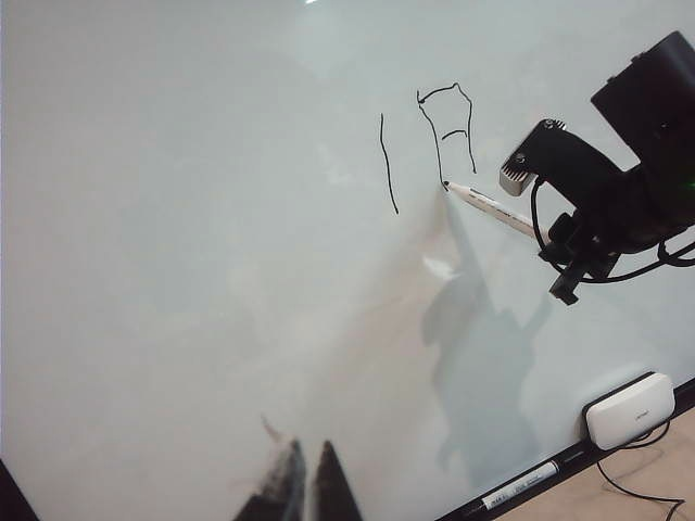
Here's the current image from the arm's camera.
The estimated depth of the spot at pixel 4,366 from the camera is 442 mm.
The distance between the camera and the spot at pixel 1,213 comes out to 420 mm.
From the marker pen at 494,207 to the spot at pixel 428,193 it is 79 mm.
The marker pen at 494,207 is at a depth of 547 mm.
The depth of the spot at pixel 569,181 is 386 mm.
The distance between the camera and the spot at pixel 483,113 comes out to 531 mm.
In camera coordinates, the spot at pixel 317,304 has a depth of 516 mm.
The scene depth at the spot at pixel 428,193 is 530 mm.
